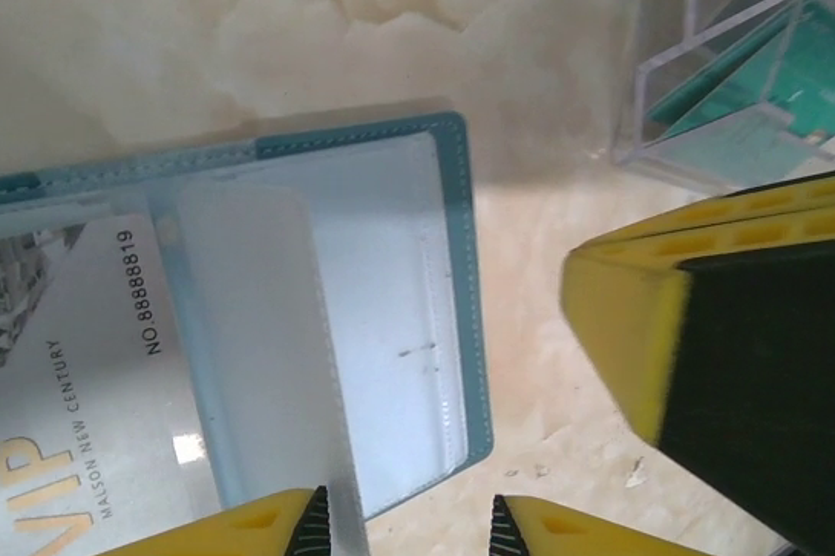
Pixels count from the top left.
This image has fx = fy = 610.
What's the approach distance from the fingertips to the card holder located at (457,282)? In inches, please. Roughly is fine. 3 inches
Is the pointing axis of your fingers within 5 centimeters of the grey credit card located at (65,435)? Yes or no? no
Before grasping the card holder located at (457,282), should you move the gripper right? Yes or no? yes
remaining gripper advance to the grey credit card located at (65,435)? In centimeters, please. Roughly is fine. 2 centimeters
